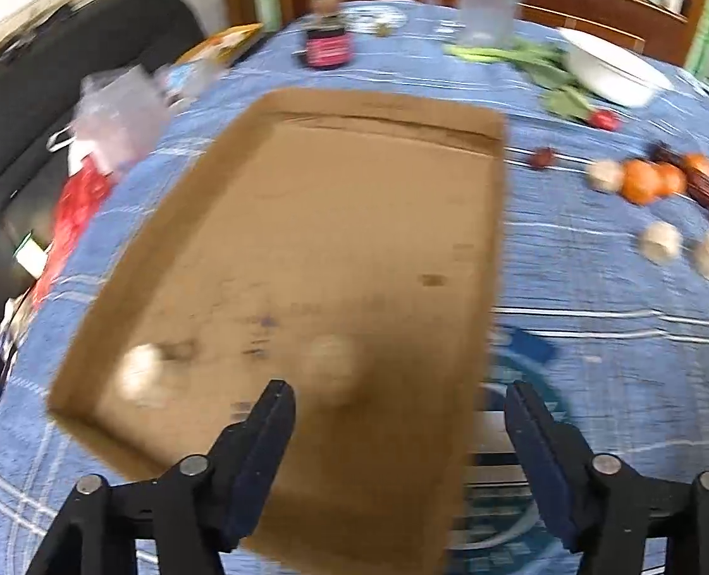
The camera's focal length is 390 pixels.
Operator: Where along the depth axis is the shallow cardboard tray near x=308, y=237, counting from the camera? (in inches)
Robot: That's 9.7 in.
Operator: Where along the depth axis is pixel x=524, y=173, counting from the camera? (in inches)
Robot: That's 10.9 in.
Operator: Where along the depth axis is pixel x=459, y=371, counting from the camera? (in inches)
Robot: That's 7.4 in.
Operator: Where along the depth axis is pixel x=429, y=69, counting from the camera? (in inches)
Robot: That's 15.3 in.
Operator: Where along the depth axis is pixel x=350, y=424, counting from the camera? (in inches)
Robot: That's 7.0 in.
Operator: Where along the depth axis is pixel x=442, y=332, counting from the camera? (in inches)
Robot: That's 7.9 in.
